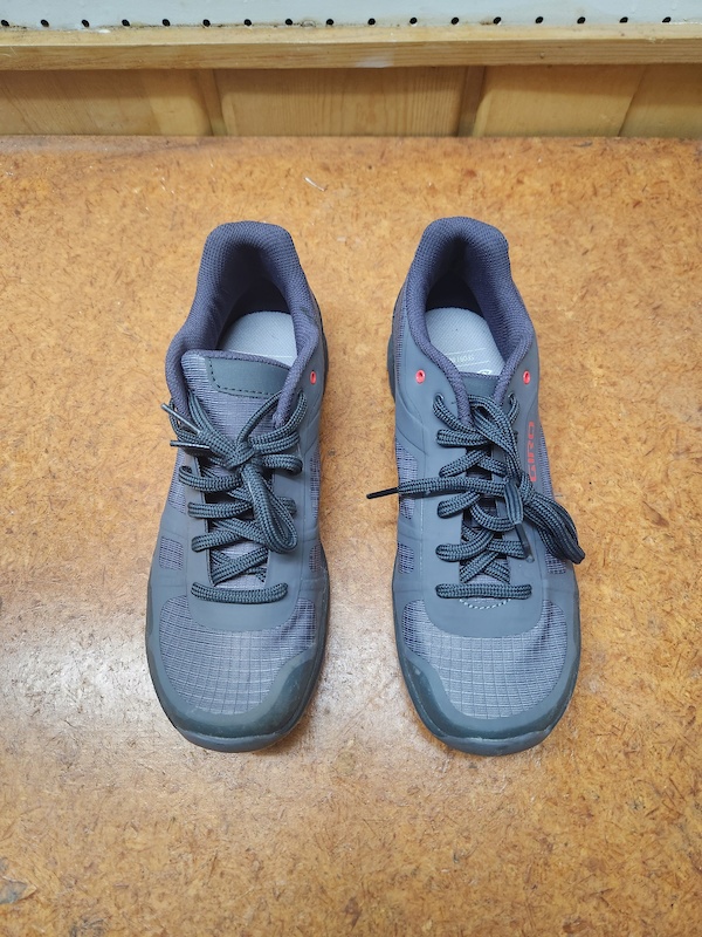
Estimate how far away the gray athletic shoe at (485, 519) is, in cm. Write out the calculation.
Edge pixels: (478, 221), (492, 755)
True size across the line of sight ≈ 29.6 cm
Apparent size = √((492 − 478)² + (755 − 221)²) = 534 px
Focal length ≈ 620 px
Distance = focal length × true size ÷ apparent size = 620 × 29.6 ÷ 534 = 34.4 cm
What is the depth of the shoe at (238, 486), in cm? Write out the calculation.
Edge pixels: (262, 222), (225, 752)
True size across the line of sight ≈ 29.5 cm
Apparent size = √((262 − 225)² + (752 − 222)²) = 531 px
Distance = focal length × true size ÷ apparent size = 620 × 29.5 ÷ 531 = 34.4 cm
